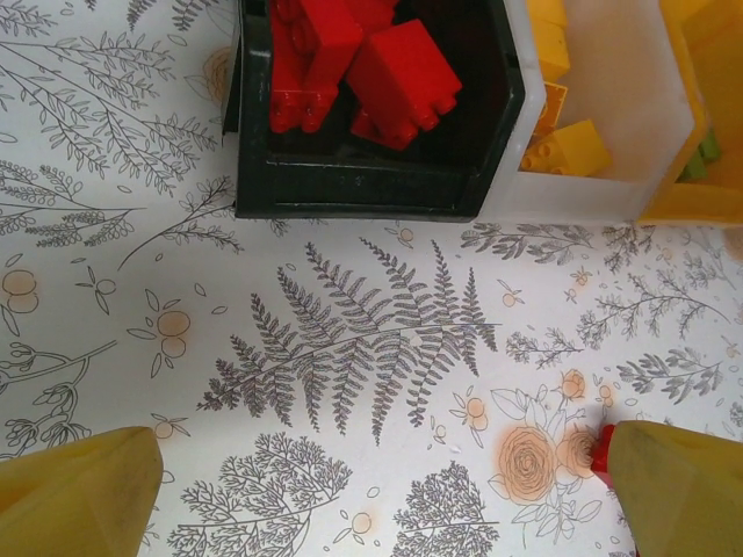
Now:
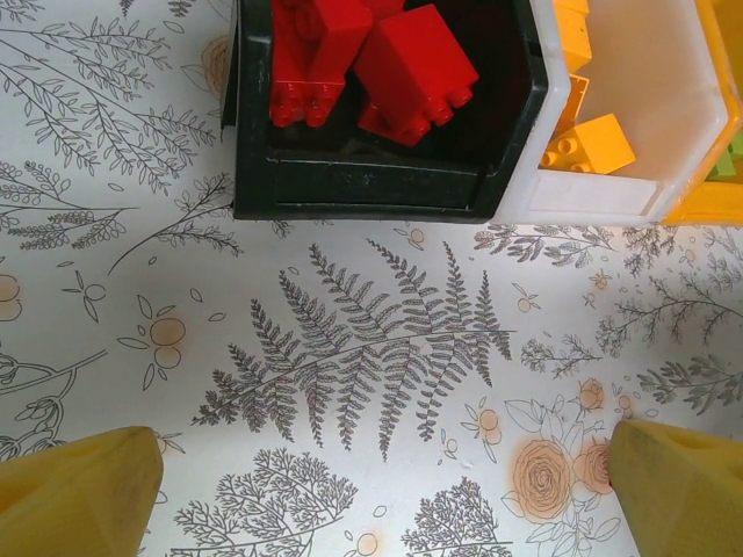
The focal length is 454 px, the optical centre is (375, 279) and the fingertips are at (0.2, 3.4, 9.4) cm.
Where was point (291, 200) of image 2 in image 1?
[289, 200]
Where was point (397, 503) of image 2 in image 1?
[389, 484]
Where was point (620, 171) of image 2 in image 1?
[597, 173]
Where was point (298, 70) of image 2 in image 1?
[295, 80]
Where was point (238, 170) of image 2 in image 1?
[240, 172]
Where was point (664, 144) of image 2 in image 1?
[637, 148]
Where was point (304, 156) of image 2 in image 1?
[301, 159]
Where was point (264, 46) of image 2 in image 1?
[264, 60]
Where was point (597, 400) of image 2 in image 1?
[579, 390]
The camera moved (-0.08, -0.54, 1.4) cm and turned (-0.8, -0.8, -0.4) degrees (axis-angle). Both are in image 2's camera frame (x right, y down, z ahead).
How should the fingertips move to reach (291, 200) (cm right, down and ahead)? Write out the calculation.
In image 1: (289, 200)
Lens distortion: small
Without the rotation = (289, 200) rotated by (0.8, 0.8, 0.4) degrees = (296, 193)
Parallax in y = 193 - 200 = -7 px, too small to triangulate
Depth ≈ 17.7 cm
Right of the camera = (x - centre x) * depth / focal length = (291 - 375) * 17.7 / 454 = -3.3 cm
Down from the camera = (y - centre y) * depth / focal length = (200 - 279) * 17.7 / 454 = -3.1 cm
Offset = (right, down, depth) - fingertips = (-3.3, -3.1, 17.7) - (0.2, 3.4, 9.4) = (-3.5, -6.5, 8.3) cm
Is that point where the fingertips would close? no
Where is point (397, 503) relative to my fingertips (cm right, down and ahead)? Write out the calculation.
In image 1: (389, 484)
Lens distortion: small
Without the rotation = (389, 484) rotated by (0.8, 0.8, 0.4) degrees = (394, 477)
Parallax in y = 477 - 503 = -26 px
Pixels from centre = 477 - 279 = 198 px
Depth = (focal length * move down - pixels from centre * move ahead) / parallax = (454 * (-0.54) - 198 * 1.4) / (-26) = (-245.16 - 277.2) / (-26) = -522.36 / (-26) = 20.1 cm
Right of the camera = (x - centre x) * depth / focal length = (397 - 375) * 20.1 / 454 = 1.0 cm
Down from the camera = (y - centre y) * depth / focal length = (503 - 279) * 20.1 / 454 = 9.9 cm
Offset = (right, down, depth) - fingertips = (1.0, 9.9, 20.1) - (0.2, 3.4, 9.4) = (0.8, 6.5, 10.7) cm
Is that point where the fingertips would close? no
